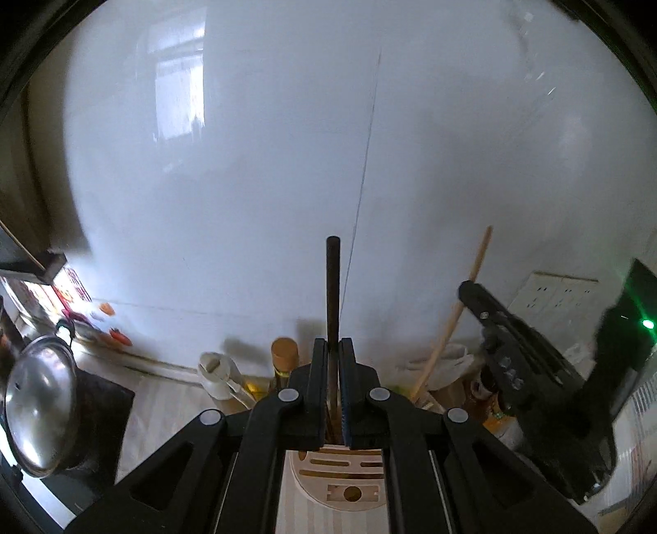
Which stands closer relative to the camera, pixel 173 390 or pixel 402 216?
pixel 402 216

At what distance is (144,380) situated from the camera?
0.414 m

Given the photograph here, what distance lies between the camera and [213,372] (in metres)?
0.305

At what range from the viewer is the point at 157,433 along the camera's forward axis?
1.107 feet

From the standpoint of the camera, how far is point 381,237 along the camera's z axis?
0.791 feet

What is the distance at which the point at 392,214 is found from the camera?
224 millimetres

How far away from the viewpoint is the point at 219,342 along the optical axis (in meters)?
0.355

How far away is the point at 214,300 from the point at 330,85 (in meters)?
0.269

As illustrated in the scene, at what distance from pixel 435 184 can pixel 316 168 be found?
0.106 m

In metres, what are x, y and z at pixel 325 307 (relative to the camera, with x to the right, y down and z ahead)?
(-0.008, 0.032, 0.303)

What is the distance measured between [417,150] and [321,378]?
0.188 m

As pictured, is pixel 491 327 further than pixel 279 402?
Yes

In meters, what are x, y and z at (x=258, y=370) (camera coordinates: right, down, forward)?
(-0.128, 0.157, 0.407)

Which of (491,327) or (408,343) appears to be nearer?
(491,327)

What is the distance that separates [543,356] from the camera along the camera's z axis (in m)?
0.095

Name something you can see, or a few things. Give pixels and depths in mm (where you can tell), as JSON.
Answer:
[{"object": "oil bottle", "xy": [220, 380], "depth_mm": 300}, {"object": "wooden utensil holder", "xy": [341, 479], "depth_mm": 203}, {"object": "dark chopstick", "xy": [333, 288]}, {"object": "cork-topped bottle", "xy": [284, 357], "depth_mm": 273}, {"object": "steel pot lid", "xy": [39, 415]}]

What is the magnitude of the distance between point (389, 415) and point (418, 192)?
0.195 meters

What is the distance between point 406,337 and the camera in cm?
34.9
